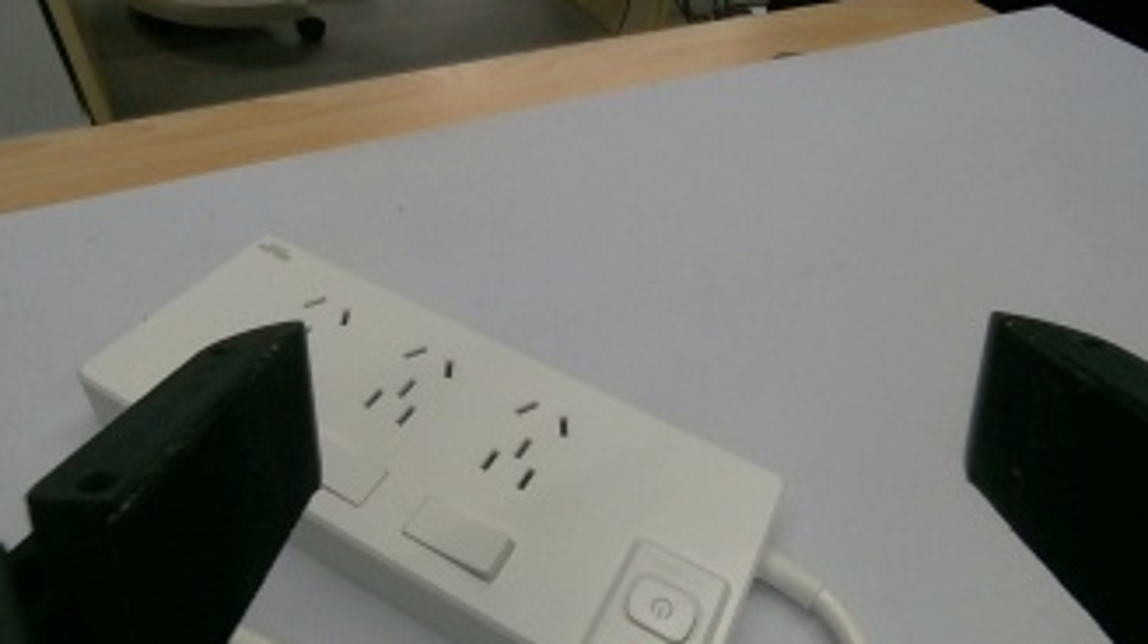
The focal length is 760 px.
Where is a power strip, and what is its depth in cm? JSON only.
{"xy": [540, 519], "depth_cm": 21.9}
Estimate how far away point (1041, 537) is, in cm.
8.7
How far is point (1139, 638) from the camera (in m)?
0.075
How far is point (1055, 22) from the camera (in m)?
0.597
